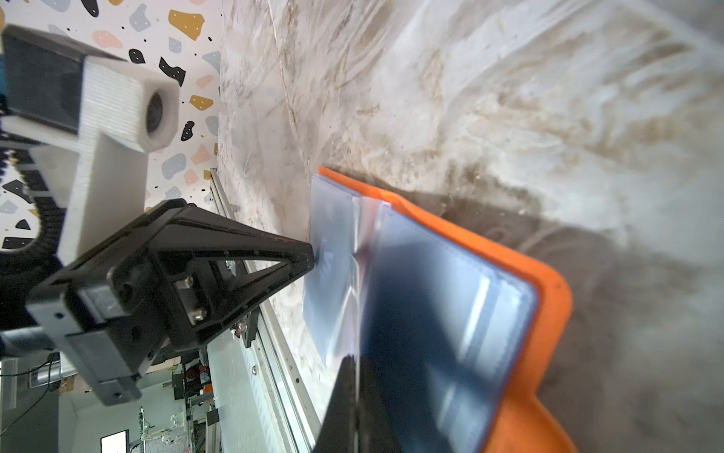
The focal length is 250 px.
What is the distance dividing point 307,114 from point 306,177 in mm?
42

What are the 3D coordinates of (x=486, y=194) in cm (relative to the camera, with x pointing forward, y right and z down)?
(8.3, 4.2, -0.9)

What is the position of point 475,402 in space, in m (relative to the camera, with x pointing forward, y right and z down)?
(0.072, 0.034, 0.048)

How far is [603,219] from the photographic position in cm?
6.1

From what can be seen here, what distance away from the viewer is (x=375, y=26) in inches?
4.85

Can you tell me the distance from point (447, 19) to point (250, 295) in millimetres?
159

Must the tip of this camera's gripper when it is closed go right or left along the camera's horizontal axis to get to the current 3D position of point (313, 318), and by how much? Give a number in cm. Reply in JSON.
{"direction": "left", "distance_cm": 2.8}

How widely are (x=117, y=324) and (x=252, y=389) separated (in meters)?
0.277

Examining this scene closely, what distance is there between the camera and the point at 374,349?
0.112 metres

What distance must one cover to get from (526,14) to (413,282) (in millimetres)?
84

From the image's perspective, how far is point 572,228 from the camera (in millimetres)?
66

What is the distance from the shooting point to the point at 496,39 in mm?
79

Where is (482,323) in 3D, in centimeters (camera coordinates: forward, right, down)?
(7.2, 3.5, 2.6)

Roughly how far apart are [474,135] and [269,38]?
246 millimetres

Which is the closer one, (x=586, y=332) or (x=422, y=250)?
(x=586, y=332)

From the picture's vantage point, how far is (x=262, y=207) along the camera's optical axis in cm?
27.9

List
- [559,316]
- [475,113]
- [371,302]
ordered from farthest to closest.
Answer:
[371,302]
[475,113]
[559,316]

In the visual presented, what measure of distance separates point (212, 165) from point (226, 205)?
0.639 feet

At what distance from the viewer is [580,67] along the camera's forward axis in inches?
2.50

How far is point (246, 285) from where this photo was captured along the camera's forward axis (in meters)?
0.162

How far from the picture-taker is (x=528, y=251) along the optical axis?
74mm

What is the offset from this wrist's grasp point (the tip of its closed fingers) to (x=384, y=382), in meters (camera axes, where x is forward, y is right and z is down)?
(0.012, 0.012, 0.011)

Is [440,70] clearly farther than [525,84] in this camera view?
Yes

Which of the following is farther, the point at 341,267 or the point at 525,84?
the point at 341,267

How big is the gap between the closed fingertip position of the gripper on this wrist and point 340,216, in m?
0.068

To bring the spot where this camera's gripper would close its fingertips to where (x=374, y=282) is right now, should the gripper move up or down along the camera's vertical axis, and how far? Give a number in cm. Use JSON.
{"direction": "up", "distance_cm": 2.6}

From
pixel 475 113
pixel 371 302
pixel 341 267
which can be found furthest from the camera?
pixel 341 267
